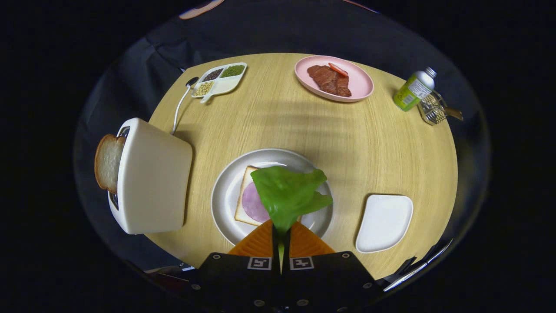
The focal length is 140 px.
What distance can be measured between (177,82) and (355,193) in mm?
752

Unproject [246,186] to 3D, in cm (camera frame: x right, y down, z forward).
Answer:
(-6.0, 4.5, 22.6)

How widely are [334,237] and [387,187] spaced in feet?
0.506

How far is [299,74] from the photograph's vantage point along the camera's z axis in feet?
0.980

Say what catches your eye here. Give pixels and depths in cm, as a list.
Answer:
- table [391, 148]: 24.5 cm
- plate [223, 191]: 23.7 cm
- bread [246, 179]: 22.9 cm

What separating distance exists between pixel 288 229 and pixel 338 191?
153 millimetres

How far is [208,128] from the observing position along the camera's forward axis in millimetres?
290

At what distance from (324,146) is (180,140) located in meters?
0.288

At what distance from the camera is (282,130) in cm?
27.5

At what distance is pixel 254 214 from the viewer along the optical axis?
21.2cm

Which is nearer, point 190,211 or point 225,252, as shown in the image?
point 225,252

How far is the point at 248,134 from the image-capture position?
27.8 cm

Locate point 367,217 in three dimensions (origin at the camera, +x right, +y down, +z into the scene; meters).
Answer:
(0.161, 0.119, 0.216)

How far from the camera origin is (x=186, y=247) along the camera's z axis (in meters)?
0.223

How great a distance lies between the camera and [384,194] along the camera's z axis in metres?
0.225

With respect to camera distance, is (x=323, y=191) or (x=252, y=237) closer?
(x=252, y=237)

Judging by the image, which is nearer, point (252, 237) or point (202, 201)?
point (252, 237)

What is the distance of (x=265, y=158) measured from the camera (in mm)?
242
